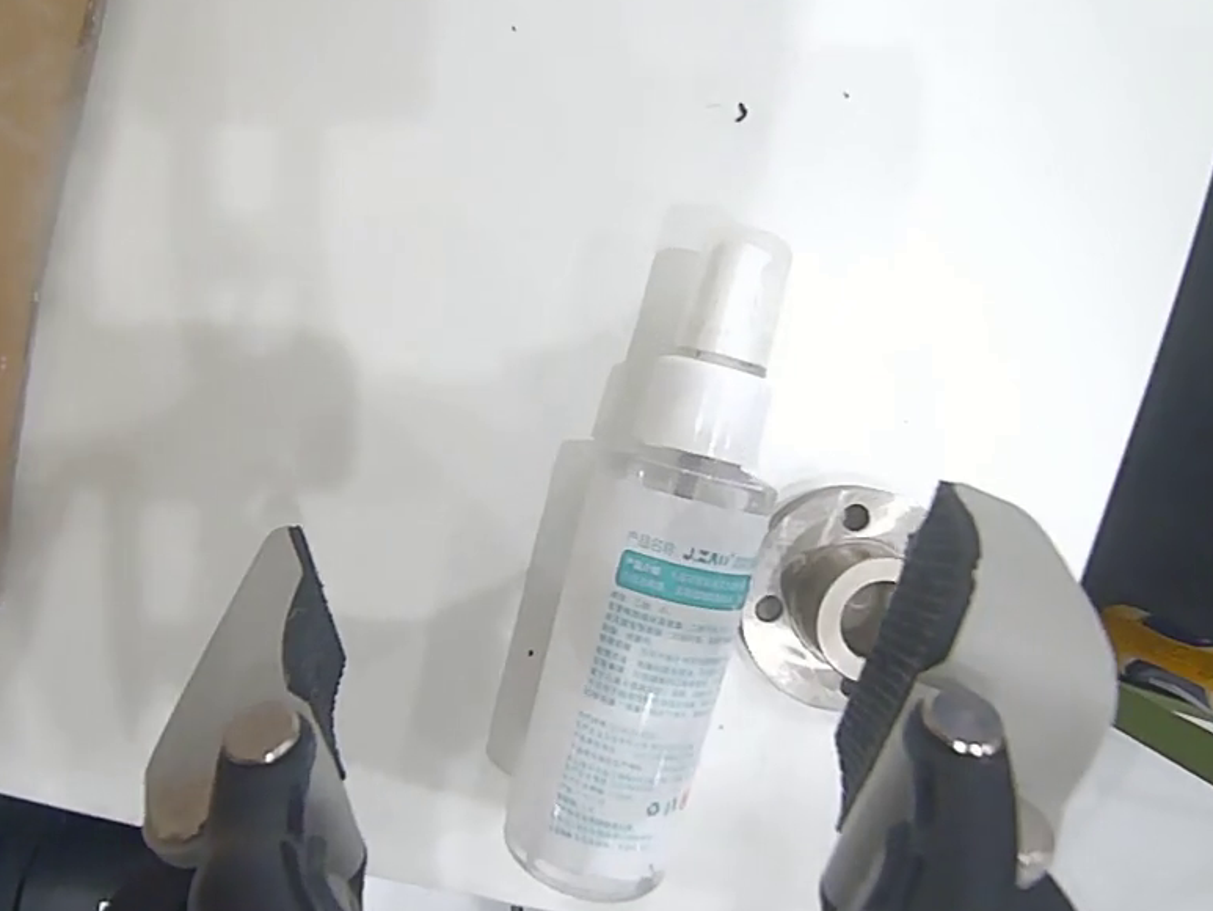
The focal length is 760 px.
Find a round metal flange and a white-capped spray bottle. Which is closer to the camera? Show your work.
Round metal flange: pixel (827, 563), depth ≈ 17.3 cm
White-capped spray bottle: pixel (675, 517), depth ≈ 14.8 cm
Depths: 14.8 < 17.3
Closer: white-capped spray bottle
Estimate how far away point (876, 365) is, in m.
0.179
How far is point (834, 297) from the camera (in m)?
0.177
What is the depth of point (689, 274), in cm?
17.5
